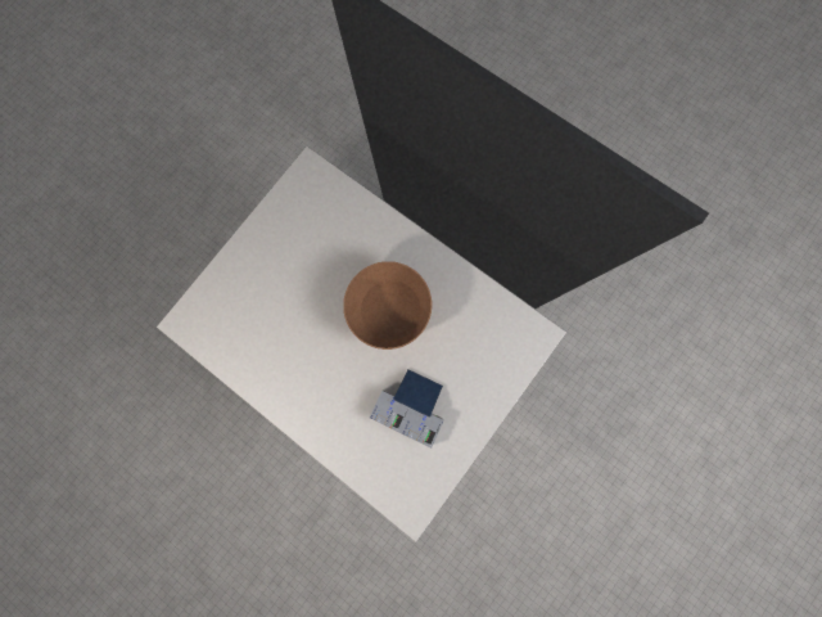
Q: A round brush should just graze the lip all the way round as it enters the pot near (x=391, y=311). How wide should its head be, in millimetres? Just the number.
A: 173
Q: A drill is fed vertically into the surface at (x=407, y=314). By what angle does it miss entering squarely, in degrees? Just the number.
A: 0
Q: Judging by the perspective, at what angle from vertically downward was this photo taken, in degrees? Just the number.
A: 8
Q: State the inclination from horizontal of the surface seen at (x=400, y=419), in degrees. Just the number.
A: 0
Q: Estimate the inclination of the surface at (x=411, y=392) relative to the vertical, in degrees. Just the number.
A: 61
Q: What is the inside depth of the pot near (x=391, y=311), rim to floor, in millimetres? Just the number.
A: 76
